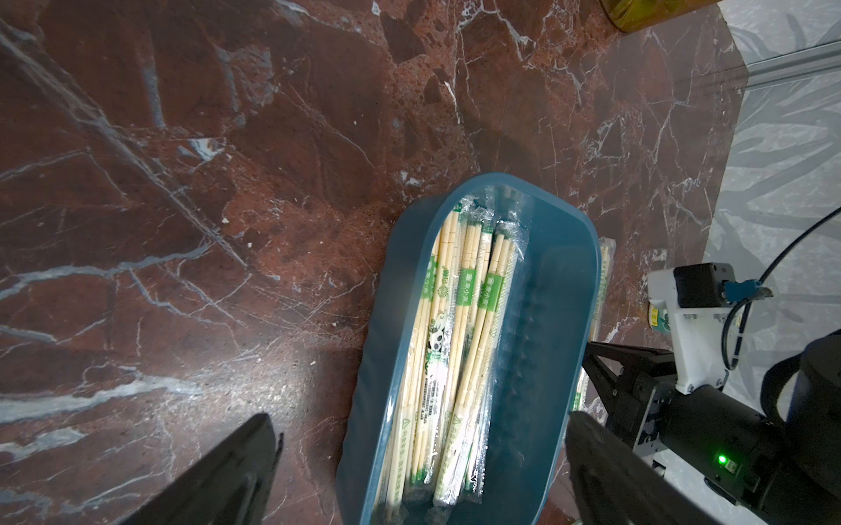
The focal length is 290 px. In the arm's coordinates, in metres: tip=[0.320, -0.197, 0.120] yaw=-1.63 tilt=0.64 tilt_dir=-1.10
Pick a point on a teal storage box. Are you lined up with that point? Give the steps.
Teal storage box: at (559, 292)
Spot straight below the gripper: (325, 322)
Error right in the picture: about 0.178 m
Error up in the picture: about 0.003 m
Picture right, in the arm's axes = (cos(yaw), sin(yaw)) = (cos(-1.63), sin(-1.63)) = (-0.059, -0.998)
Picture up, in the arm's axes = (-sin(yaw), cos(yaw)) = (0.998, -0.059)
Move = error right * picture right + error up * picture up = 0.178 * (-0.059, -0.998) + 0.003 * (0.998, -0.059) = (-0.008, -0.178) m
New position = tip + move = (0.320, -0.197) + (-0.008, -0.178) = (0.312, -0.375) m
Distance to move = sqrt((-0.008)^2 + (-0.178)^2) = 0.178 m
Lined up (within 0.02 m)? 0.178 >= 0.02, so no
